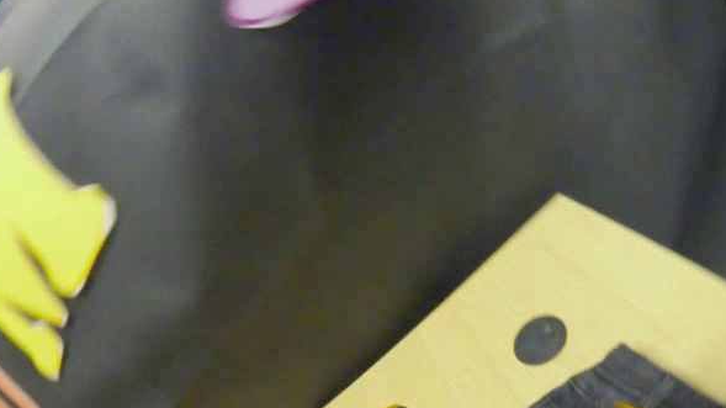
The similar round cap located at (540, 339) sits 30.8 cm from the camera.
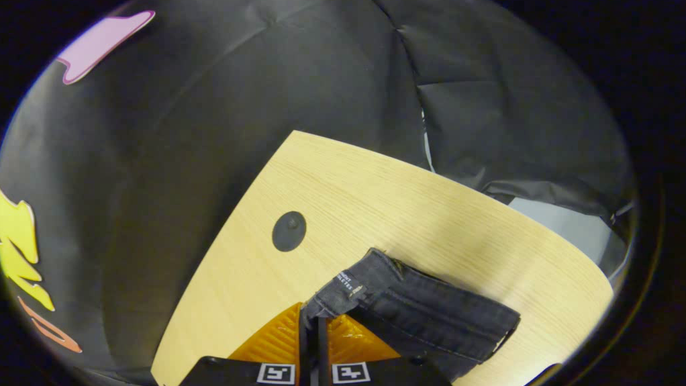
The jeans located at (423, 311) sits 12.6 cm from the camera.
